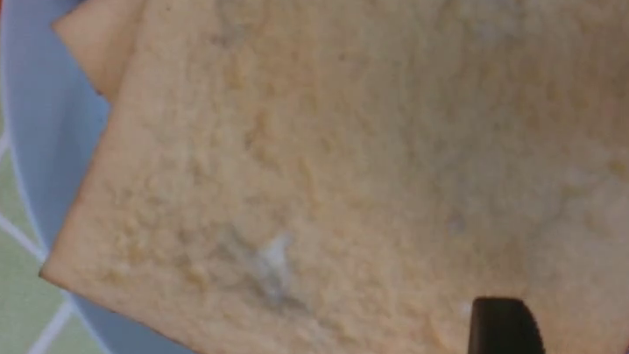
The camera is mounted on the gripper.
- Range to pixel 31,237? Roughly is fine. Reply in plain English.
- The image puts pixel 31,237 at a depth of 9 inches.
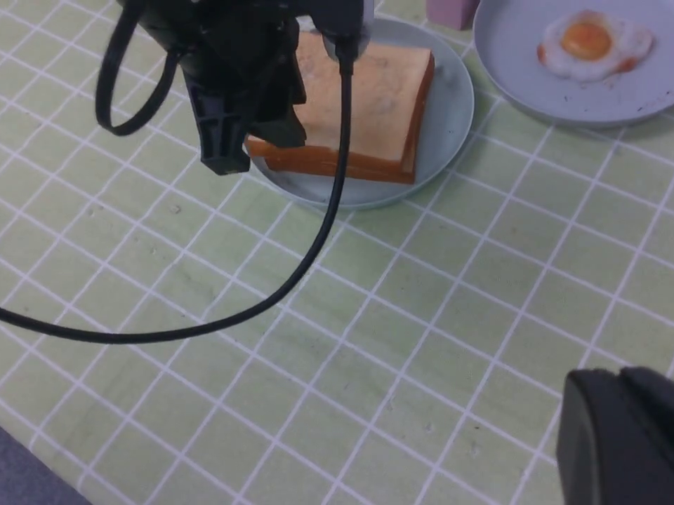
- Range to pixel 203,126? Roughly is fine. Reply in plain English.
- The image puts pixel 203,126 at a depth of 14 inches.
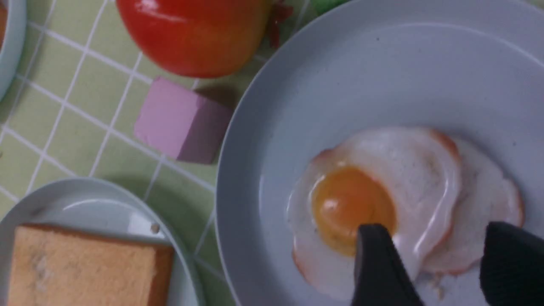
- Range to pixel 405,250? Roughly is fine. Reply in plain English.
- The image puts pixel 405,250 at a depth of 7 inches.
